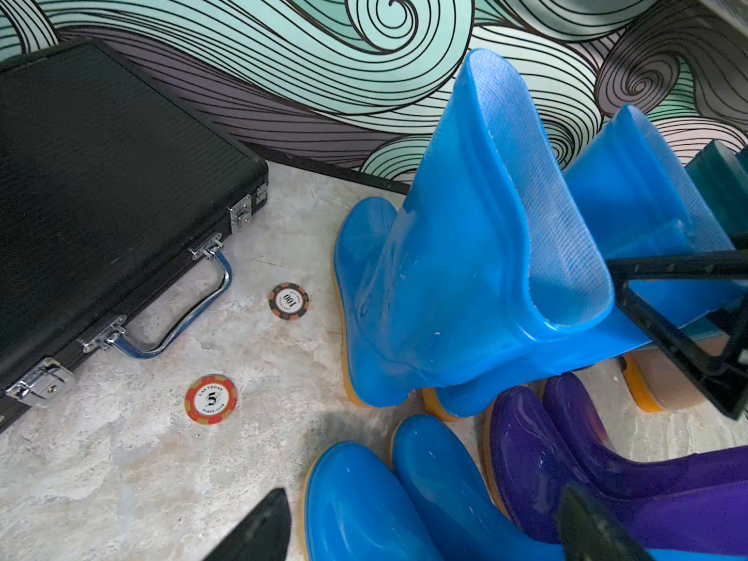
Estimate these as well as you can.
Question: Which side of the red poker chip seen at (210, 398) is its far side from the gripper, right or left, as the camera sees it?
A. right
B. left
Answer: B. left

Question: If I slice the image with a vertical cut through the gripper, which piece, left or right, would not contain the red poker chip seen at (210, 398)?
A. right
B. left
Answer: A. right

